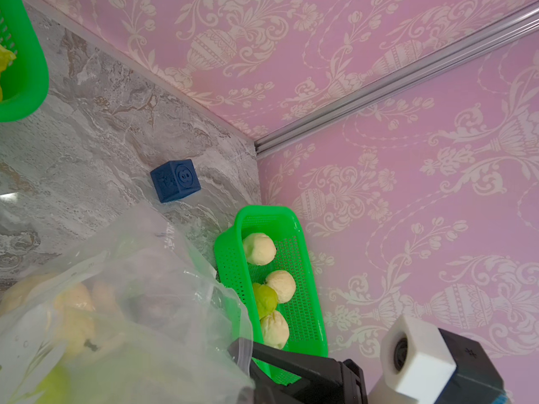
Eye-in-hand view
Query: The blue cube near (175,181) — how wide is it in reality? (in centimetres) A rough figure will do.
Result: 7 cm
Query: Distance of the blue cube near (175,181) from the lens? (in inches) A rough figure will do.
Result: 18 in
